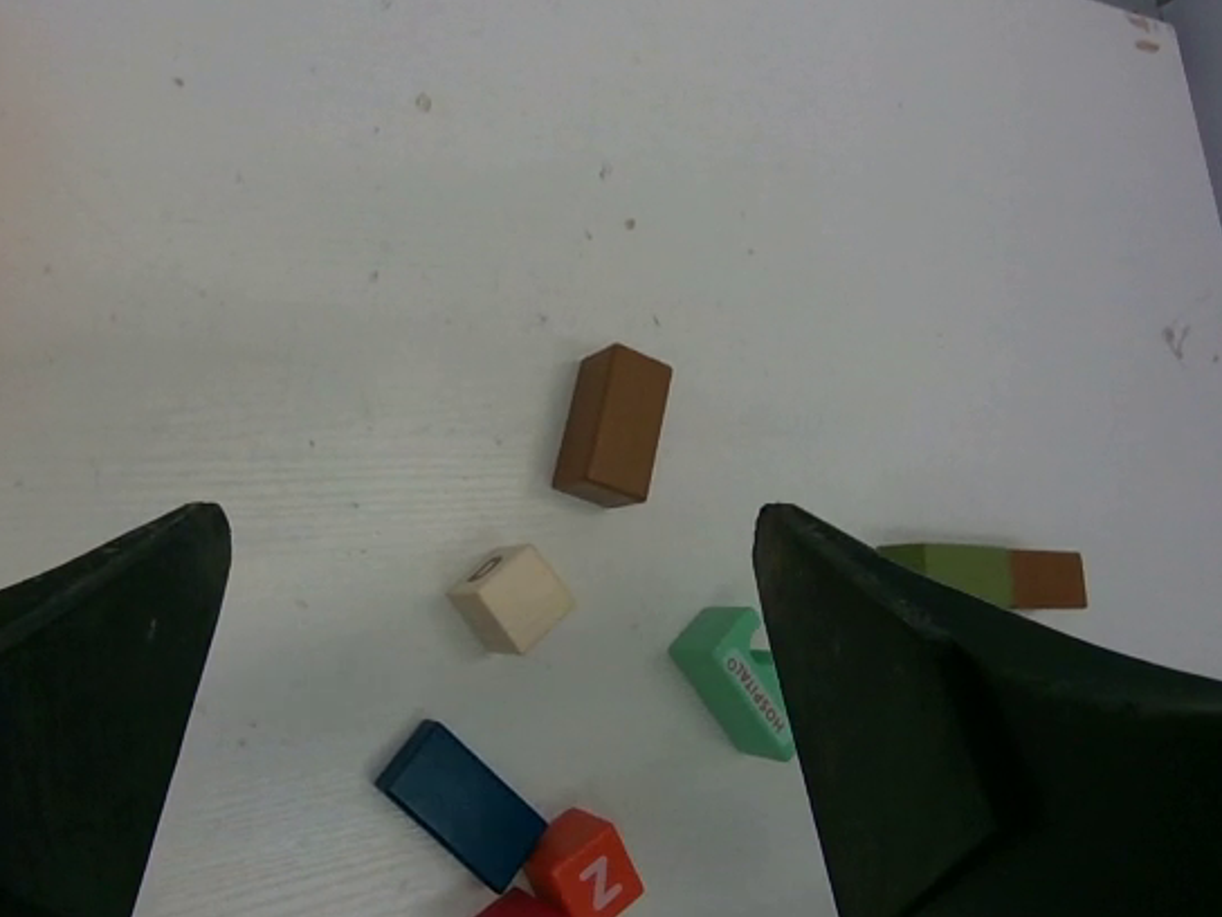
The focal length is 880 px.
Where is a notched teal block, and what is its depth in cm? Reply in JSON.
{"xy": [733, 677], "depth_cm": 35.6}
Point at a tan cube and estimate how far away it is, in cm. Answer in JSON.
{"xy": [513, 598], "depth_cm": 32.3}
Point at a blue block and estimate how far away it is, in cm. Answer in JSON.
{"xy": [439, 783], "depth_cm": 31.3}
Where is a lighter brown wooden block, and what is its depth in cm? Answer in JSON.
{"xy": [618, 396], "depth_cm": 35.9}
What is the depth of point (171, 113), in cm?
32.9
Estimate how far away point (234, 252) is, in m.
0.329
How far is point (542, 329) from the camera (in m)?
0.381
